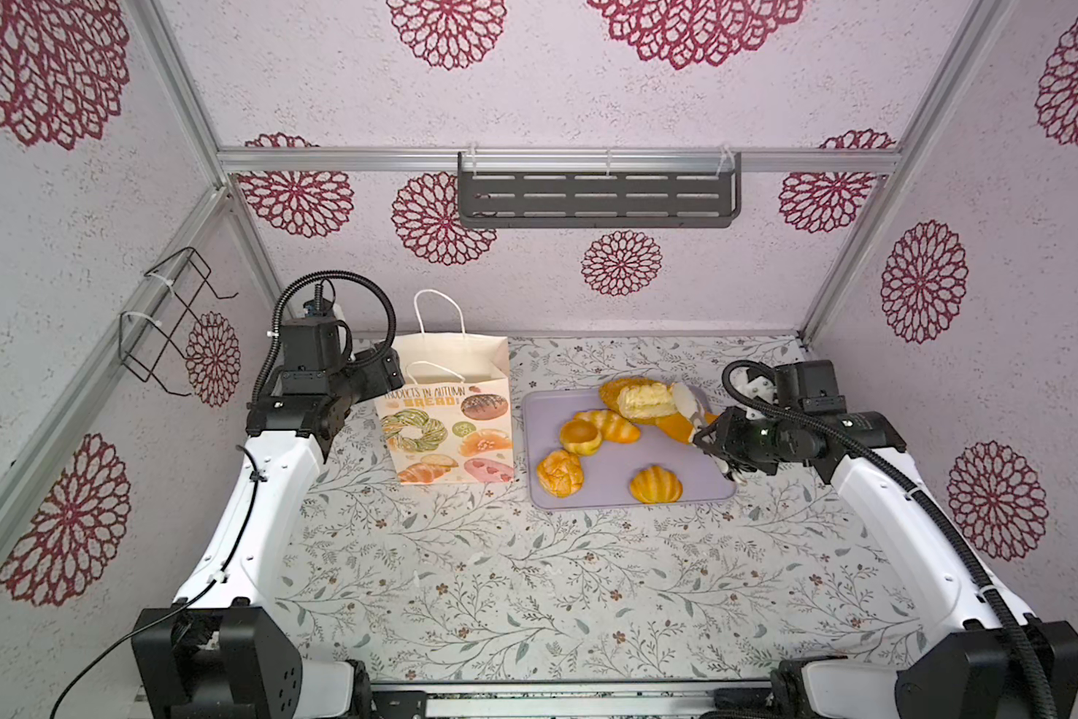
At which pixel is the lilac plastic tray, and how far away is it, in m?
(606, 481), 0.995 m
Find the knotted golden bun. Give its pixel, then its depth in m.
(560, 473), 0.966 m
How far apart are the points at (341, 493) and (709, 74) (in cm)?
93.6
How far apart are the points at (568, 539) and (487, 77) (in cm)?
76.7
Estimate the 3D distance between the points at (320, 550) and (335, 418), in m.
0.430
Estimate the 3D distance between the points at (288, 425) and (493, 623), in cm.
48.2
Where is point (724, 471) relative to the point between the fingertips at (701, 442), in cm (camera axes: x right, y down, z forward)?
0.7, 3.2, -8.0
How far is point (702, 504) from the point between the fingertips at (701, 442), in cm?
20.1
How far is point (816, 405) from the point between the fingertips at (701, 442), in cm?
22.0
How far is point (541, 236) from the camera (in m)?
1.094
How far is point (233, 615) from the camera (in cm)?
40.7
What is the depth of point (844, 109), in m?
0.896
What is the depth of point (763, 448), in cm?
68.6
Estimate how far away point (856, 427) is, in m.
0.563
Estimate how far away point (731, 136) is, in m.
0.935
